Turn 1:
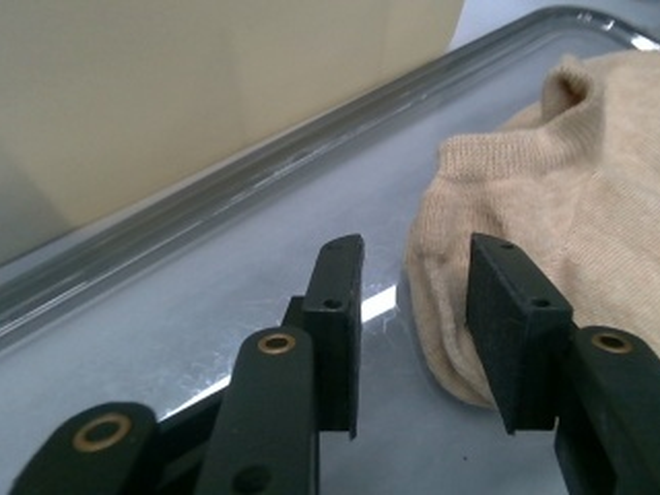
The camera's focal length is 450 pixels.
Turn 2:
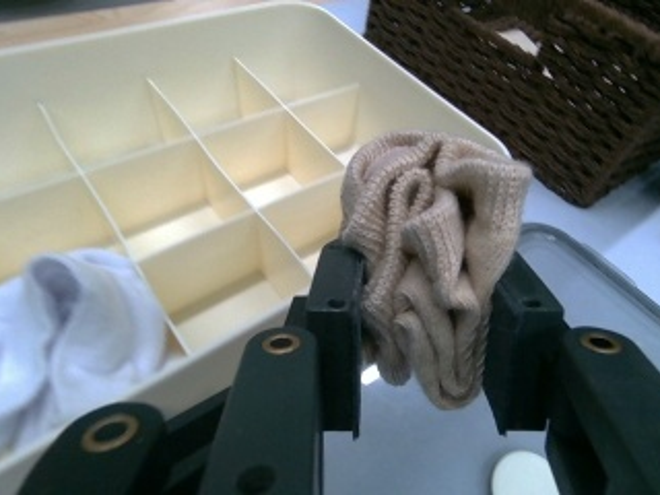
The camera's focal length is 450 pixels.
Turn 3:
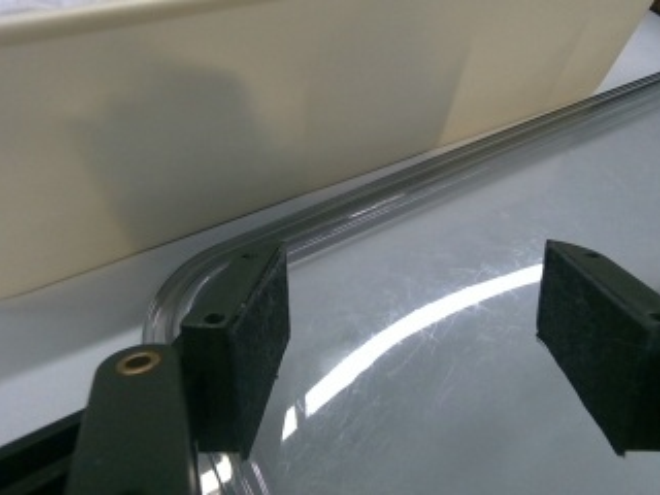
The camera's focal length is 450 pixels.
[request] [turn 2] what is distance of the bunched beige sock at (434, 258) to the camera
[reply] It's 8.2 cm away.
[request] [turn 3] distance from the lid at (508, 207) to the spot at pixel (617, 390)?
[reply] Roughly 10.7 cm in a straight line.
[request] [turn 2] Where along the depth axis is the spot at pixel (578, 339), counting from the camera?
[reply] 6.6 cm, roughly.
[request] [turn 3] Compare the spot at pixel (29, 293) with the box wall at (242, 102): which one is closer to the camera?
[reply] The box wall at (242, 102) is closest.
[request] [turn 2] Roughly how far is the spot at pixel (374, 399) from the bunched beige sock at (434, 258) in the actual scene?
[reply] Best guess: 15.1 cm.
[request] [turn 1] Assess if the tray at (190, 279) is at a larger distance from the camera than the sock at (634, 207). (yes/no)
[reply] Yes.
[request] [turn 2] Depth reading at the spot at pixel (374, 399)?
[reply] I'd say 21.5 cm.
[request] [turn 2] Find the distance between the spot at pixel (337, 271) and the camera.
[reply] 8.7 cm.
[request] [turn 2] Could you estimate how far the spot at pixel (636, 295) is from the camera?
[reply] The depth is 26.2 cm.
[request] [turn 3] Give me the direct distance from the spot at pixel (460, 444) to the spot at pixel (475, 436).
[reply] roughly 0.5 cm
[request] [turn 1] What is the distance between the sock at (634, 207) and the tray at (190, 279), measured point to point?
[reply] ~11.8 cm
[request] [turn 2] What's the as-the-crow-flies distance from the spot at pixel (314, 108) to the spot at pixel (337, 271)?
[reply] roughly 21.8 cm
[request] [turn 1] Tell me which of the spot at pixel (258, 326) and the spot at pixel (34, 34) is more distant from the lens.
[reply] The spot at pixel (258, 326) sits farther back.
